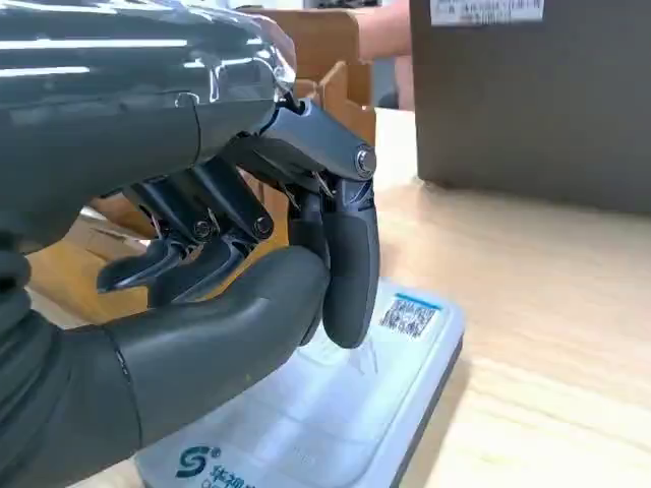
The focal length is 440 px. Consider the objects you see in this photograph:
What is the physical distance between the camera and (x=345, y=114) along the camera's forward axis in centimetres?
23.0

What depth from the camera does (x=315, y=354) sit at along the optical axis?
0.180 meters

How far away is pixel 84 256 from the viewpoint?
20.7cm

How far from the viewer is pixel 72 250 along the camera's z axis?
211 mm

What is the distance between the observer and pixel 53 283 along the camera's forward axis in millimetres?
244

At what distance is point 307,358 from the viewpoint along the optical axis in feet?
0.587

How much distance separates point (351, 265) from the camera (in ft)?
0.453

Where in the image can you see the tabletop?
(614, 337)

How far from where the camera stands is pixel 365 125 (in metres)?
0.251
